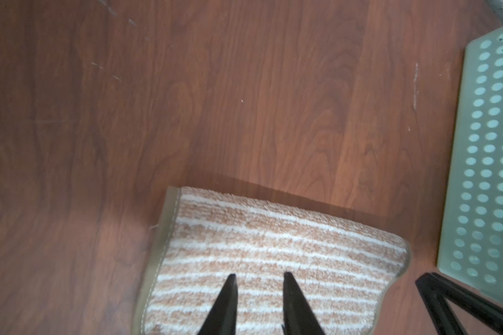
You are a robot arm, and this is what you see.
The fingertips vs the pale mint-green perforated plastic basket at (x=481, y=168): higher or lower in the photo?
The fingertips are lower in the photo.
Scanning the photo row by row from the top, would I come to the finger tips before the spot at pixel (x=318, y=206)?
No.
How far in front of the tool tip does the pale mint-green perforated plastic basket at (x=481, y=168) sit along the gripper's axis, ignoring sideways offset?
Still 14.9 centimeters.
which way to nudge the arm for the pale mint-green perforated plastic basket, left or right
Should be right.
